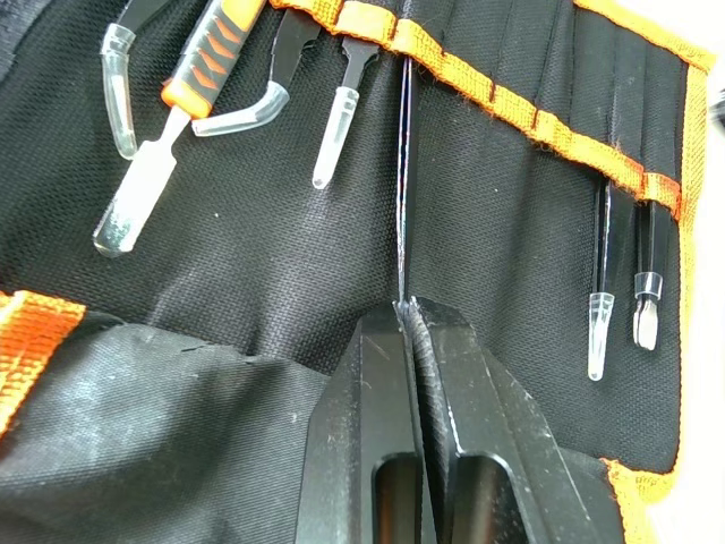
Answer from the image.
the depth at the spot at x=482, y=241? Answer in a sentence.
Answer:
The spot at x=482, y=241 lies at roughly 11.3 cm from the camera.
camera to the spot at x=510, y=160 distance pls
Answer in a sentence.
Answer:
The distance between the camera and the spot at x=510, y=160 comes out to 12.1 cm.
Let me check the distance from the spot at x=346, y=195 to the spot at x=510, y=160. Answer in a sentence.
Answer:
Measured in 3D, the distance from the spot at x=346, y=195 to the spot at x=510, y=160 is 5.0 cm.
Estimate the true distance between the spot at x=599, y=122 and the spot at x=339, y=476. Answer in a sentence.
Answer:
The real-world distance between the spot at x=599, y=122 and the spot at x=339, y=476 is approximately 13.3 cm.
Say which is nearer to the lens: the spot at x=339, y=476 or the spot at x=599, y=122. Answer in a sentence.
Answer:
For the spot at x=339, y=476 versus the spot at x=599, y=122, closer to the camera is the spot at x=339, y=476.
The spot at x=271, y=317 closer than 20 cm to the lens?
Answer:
yep
